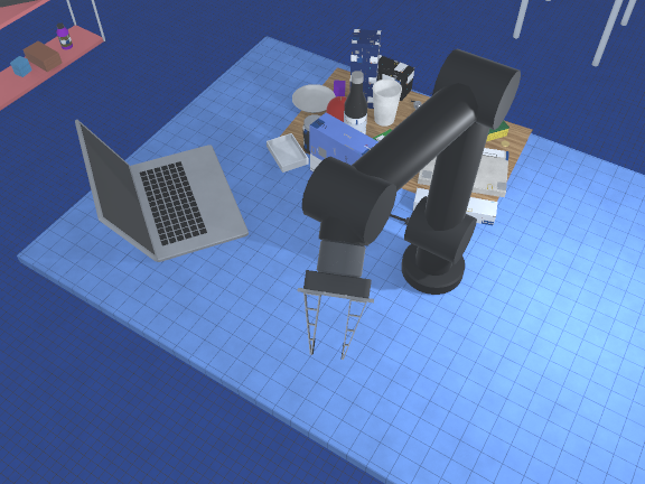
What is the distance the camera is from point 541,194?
171.5 centimetres

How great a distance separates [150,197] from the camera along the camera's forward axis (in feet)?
5.546

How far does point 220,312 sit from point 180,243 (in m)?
0.215

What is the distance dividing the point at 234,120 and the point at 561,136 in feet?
4.855

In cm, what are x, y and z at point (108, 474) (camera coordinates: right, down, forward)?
(-59.6, 64.5, 187.3)

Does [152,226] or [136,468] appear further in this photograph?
[136,468]

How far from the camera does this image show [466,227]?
138.6cm

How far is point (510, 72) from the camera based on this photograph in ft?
3.736

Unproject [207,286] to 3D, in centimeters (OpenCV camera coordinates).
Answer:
(-26.2, 10.0, 153.7)

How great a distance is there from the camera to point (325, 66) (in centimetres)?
204.7

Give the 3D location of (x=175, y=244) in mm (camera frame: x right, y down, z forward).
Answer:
(-350, 6, 1597)

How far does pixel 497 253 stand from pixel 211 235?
0.682 meters

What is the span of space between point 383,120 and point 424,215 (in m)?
0.527

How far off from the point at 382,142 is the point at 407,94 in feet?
2.932

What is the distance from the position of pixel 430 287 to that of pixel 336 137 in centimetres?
40.0

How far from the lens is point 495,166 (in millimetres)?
1751

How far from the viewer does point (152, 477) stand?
186.8cm

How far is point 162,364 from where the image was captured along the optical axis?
208.6cm

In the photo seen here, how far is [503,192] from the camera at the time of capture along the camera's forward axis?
1695mm

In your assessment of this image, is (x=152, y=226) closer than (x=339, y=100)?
Yes
